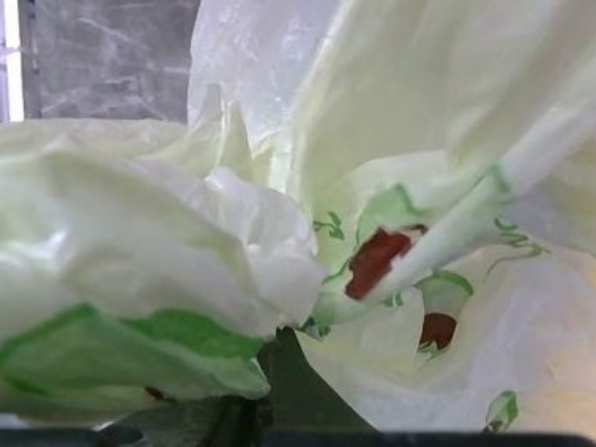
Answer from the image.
camera depth of the spot at 51,380 ... 72 mm.
camera depth of the plastic bag at 551,284 ... 199 mm.
the spot at 5,213 range from camera ... 66 mm.
the spot at 413,118 depth from viewpoint ... 149 mm.
